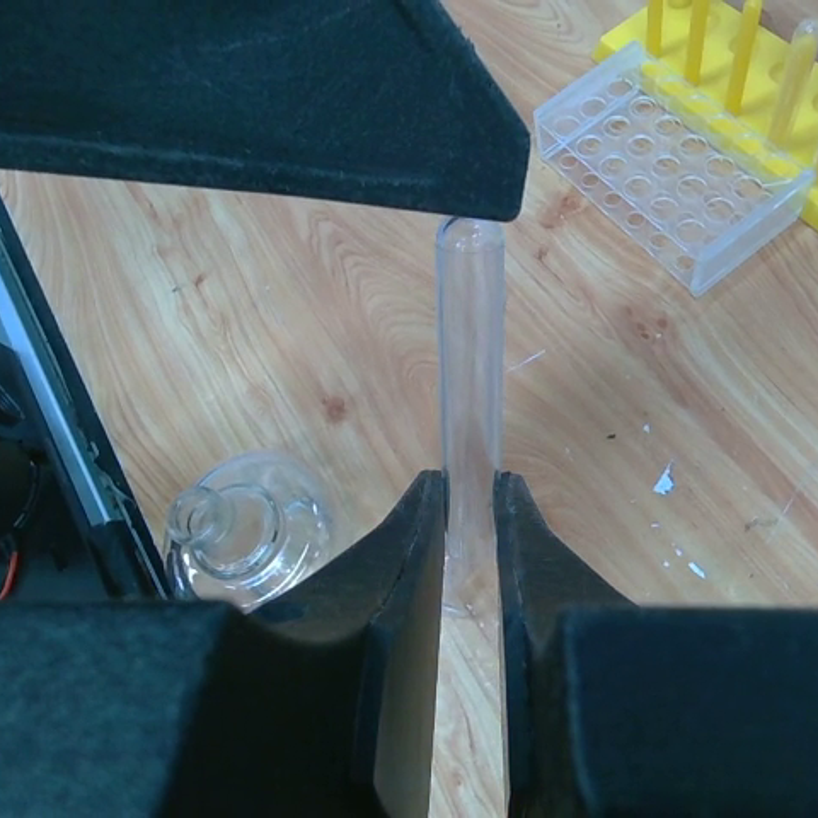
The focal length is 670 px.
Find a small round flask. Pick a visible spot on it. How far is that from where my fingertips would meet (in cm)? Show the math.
Where the fingertips would meet: at (472, 492), depth ≈ 14.9 cm
Small round flask: at (242, 530), depth ≈ 26.4 cm
Ahead = object depth - fingertip depth = 26.4 - 14.9 = 11.5 cm
Right of the fingertips ≈ -9.7 cm
Down from the fingertips ≈ 3.1 cm
Total distance = sqrt(ahead^2 + right^2 + down^2) = sqrt(11.5^2 + (-9.7)^2 + 3.1^2) = 15.4 cm
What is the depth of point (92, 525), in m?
0.347
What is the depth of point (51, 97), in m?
0.074
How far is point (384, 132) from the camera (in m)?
0.084
